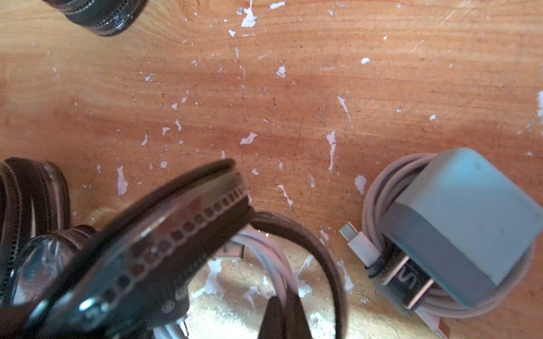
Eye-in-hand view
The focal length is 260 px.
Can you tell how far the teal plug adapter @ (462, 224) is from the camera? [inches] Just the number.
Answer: 3.7
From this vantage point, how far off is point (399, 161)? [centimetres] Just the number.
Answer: 12.7
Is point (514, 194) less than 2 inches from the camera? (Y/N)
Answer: N
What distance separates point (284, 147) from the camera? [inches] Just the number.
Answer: 6.2
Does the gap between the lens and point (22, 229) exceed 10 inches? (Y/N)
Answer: N
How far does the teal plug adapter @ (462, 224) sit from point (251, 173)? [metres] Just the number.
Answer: 0.110
